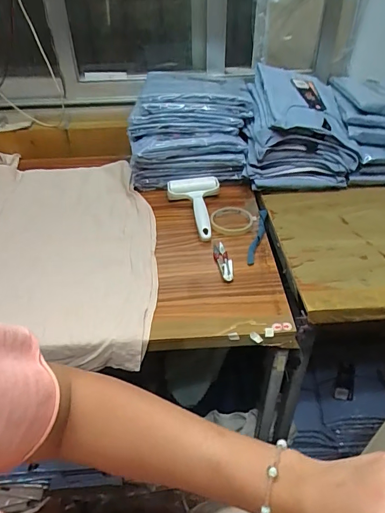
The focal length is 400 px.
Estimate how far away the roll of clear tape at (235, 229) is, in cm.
81.5
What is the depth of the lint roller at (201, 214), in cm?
83.3
